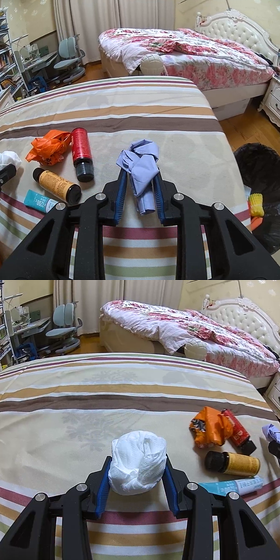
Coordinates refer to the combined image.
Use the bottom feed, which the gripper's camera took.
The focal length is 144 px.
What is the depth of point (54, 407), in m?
0.180
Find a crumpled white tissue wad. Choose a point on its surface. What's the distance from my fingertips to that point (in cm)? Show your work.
Where the fingertips would meet: at (135, 462), depth ≈ 13.1 cm
Crumpled white tissue wad: at (135, 471), depth ≈ 9.1 cm
Forward = object depth - fingertip depth = 9.1 - 13.1 = -4.0 cm
Right of the fingertips ≈ -0.1 cm
Down from the fingertips ≈ -0.4 cm
Total distance = √(forward² + right² + down²) = √((-4.0)² + (-0.1)² + (-0.4)²) = 4.0 cm
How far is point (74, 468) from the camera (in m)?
0.129
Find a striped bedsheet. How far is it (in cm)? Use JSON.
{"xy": [64, 412], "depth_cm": 17.6}
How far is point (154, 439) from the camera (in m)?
0.102
